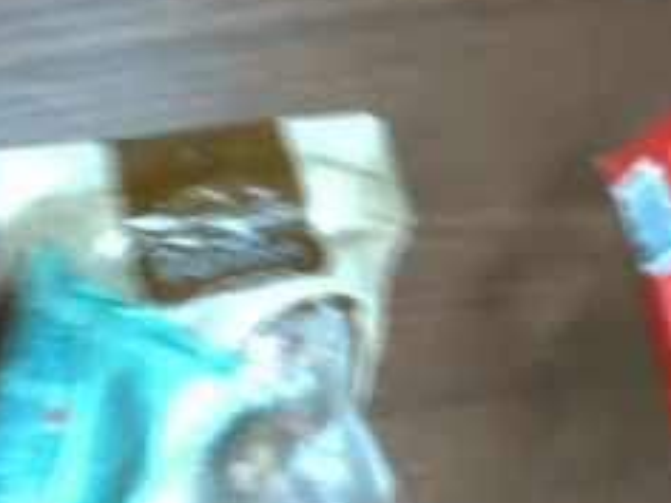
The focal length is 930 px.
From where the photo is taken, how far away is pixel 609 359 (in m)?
0.439

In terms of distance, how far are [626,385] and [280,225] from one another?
20.7 centimetres

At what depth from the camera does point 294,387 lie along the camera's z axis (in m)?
0.337

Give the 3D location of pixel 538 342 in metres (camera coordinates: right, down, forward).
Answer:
(0.091, 0.041, 0.419)

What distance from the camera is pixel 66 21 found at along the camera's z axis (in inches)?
12.48

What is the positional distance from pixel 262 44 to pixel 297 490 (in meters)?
0.166

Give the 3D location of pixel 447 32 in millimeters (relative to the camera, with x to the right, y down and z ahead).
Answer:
(47, -92, 391)

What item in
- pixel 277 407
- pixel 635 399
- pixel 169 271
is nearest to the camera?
pixel 169 271

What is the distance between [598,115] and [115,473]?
0.904ft

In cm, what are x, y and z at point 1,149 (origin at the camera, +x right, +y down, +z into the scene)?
(-11.3, -3.5, 30.8)

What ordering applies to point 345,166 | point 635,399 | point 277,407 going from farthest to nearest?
point 635,399
point 345,166
point 277,407

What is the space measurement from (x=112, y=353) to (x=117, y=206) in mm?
60

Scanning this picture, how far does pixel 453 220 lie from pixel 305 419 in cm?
11.3

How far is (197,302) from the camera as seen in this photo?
1.026ft

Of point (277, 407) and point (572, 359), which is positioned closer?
point (277, 407)

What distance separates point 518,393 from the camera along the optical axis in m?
0.415

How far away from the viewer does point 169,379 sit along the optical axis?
0.279 metres

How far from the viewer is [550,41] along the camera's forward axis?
1.368 feet

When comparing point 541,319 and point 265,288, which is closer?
point 265,288

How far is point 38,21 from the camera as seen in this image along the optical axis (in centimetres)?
31.2

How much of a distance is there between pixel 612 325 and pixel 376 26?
181 mm

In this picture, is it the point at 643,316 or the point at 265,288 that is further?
the point at 643,316

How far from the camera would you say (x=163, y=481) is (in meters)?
0.286
